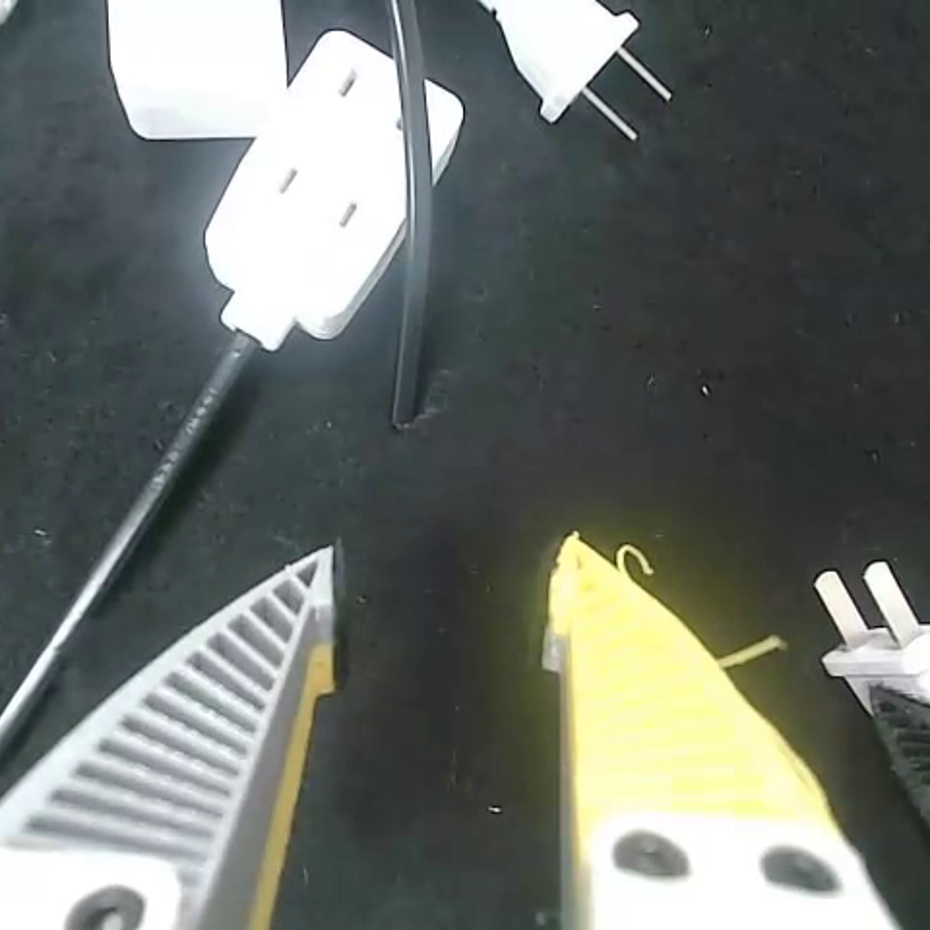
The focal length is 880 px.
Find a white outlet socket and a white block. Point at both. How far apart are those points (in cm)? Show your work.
White outlet socket: pixel (330, 185), depth ~ 15.0 cm
White block: pixel (194, 59), depth ~ 15.1 cm
Gap in the image plane ~ 3.2 cm
Depth gap = 15.1 - 15.0 = 0.1 cm
Distance = sqrt(gap in the image plane**2 + depth gap**2) = sqrt(3.2**2 + 0.1**2) = 3.2 cm
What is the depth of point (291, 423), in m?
0.164
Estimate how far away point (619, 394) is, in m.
0.176
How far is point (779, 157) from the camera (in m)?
0.189
